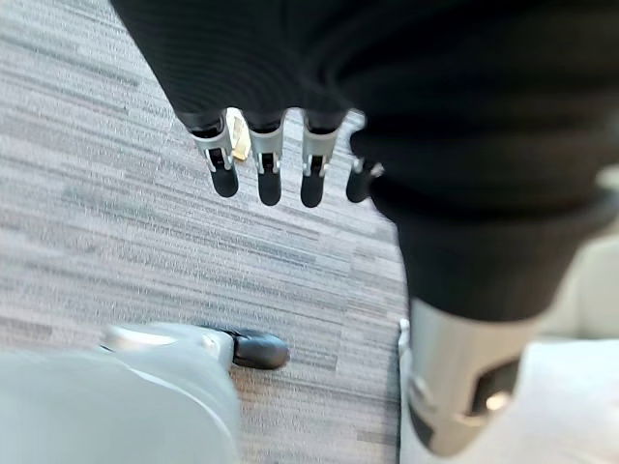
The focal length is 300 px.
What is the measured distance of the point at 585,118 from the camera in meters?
0.043

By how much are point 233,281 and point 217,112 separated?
505mm

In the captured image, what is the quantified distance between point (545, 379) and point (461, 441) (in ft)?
1.818

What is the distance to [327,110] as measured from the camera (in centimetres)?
10.0

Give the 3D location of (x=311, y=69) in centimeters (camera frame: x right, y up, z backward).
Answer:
(-0.1, 3.9, -6.6)

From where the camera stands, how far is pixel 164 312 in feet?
1.793

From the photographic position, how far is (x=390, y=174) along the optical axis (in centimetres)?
6.3

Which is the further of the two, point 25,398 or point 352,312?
point 352,312

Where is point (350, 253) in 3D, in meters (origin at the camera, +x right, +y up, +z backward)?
(0.077, -0.008, -0.668)

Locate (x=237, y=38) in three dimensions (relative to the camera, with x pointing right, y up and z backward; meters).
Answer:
(-0.017, 0.046, -0.066)

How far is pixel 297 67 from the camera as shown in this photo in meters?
0.070

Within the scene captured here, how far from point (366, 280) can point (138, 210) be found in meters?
0.474

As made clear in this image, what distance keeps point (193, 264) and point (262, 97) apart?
0.534 m

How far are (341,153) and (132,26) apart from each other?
664mm

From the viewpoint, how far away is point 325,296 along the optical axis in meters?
0.637

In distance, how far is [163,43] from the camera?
0.071 metres

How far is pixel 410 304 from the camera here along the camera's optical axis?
7.4 cm

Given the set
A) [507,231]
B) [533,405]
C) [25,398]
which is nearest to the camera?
[507,231]

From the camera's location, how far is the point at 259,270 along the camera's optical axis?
0.606 meters

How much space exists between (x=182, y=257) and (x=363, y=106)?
0.570m

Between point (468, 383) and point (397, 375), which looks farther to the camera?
point (397, 375)

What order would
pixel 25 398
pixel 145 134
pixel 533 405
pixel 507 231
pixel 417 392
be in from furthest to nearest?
1. pixel 145 134
2. pixel 533 405
3. pixel 25 398
4. pixel 417 392
5. pixel 507 231

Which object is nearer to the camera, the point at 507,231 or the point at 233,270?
the point at 507,231
